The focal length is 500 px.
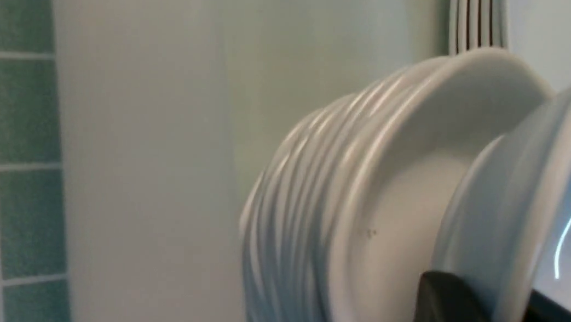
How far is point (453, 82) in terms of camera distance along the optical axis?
5.92 inches

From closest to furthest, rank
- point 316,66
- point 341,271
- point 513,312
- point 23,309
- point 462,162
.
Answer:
1. point 513,312
2. point 341,271
3. point 462,162
4. point 23,309
5. point 316,66

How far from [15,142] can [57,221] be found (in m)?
0.039

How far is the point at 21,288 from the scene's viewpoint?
8.30 inches

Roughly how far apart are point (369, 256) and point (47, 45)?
17.5 centimetres

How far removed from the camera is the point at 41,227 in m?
0.217

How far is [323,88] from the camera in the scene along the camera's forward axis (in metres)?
0.263

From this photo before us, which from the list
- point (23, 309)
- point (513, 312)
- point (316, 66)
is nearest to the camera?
point (513, 312)

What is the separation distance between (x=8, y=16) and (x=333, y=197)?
0.576ft

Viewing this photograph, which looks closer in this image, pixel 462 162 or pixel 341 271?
pixel 341 271

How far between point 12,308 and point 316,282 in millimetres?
141

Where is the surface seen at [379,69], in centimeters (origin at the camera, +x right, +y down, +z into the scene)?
(5.2, -5.1, 28.0)

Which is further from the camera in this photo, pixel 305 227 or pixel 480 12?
pixel 480 12

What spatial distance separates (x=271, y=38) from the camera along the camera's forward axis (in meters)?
0.256

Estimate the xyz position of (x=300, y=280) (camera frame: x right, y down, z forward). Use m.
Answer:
(0.005, 0.037, 0.153)

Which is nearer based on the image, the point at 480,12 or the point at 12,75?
the point at 12,75

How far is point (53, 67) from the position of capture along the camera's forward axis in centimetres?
22.9

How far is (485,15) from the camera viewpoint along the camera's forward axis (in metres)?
0.269

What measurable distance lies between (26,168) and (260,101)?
110mm

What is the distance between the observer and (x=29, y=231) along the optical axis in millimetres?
215

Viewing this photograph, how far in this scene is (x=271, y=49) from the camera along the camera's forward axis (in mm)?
255

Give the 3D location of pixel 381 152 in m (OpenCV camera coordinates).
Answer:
(0.028, -0.003, 0.145)

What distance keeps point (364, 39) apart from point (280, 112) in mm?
70
